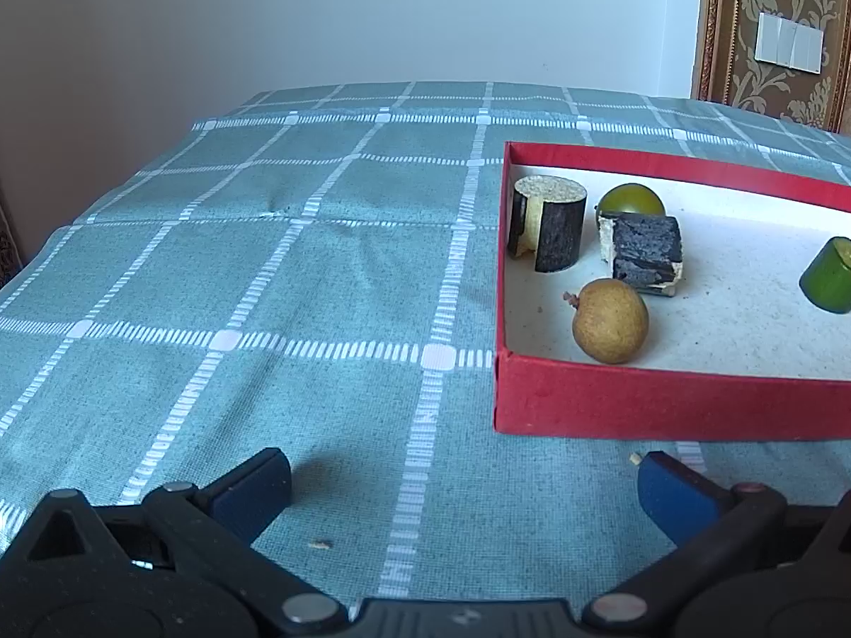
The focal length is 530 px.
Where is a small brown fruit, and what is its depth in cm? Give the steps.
Position in the image: (612, 319)
Opposite edges: (572, 328), (647, 313)
Size in the image = sqrt((647 - 572)^2 + (328 - 313)^2) = 76 px
True size ≈ 2.7 cm
Distance = focal length * true size / size in the image = 530 * 2.7 / 76 = 18.8 cm
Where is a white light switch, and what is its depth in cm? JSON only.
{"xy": [789, 44], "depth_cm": 69.5}
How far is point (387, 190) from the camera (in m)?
0.311
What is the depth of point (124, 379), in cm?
17.9
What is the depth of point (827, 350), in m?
0.195
